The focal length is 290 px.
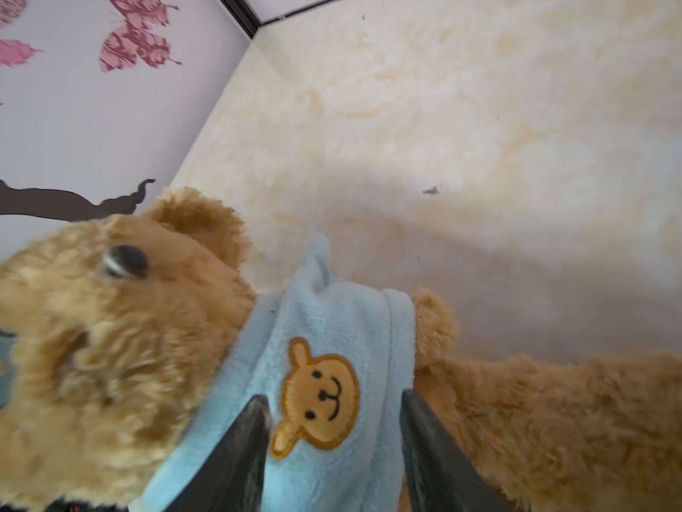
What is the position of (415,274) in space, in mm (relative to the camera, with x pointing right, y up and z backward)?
(60, -13, -233)

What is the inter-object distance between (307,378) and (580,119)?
249 millimetres

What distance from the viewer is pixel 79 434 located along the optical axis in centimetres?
9.2

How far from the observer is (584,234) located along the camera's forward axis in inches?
7.24

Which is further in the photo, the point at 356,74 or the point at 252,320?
the point at 356,74

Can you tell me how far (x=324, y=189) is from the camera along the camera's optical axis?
1.059 feet

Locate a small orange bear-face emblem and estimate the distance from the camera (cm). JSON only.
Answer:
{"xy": [318, 401], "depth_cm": 10.1}

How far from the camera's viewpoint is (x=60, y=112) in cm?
47.4

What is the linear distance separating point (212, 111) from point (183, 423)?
2.060 ft

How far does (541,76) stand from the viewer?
23.3 centimetres

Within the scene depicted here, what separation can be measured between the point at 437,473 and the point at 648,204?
0.674 feet

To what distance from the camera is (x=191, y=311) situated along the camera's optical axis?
4.22 inches

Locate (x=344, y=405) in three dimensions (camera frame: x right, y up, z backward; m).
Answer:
(0.001, -0.049, -0.103)

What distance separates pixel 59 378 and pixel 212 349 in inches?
1.81

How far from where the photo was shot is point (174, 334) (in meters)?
0.099

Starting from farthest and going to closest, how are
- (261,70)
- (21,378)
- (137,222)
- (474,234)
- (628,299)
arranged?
(261,70), (474,234), (628,299), (137,222), (21,378)

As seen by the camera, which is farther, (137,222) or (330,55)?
(330,55)

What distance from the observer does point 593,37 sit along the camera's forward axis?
8.72 inches
